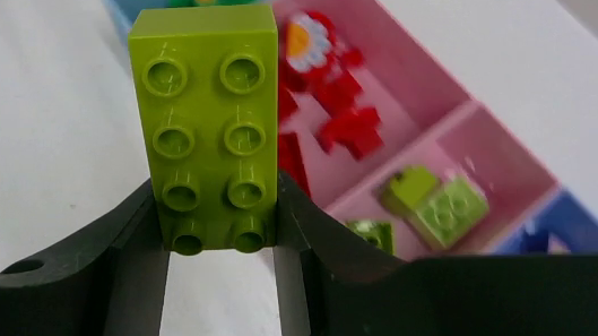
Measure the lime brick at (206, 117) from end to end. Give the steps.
Real size ≈ 6.6 cm
Endpoints: (202, 8), (211, 248)
Size in pixels = √((211 - 202)² + (248 - 8)²) = 240 px
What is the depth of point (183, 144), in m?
0.111
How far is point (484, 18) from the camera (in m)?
0.414
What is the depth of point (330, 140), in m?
0.346
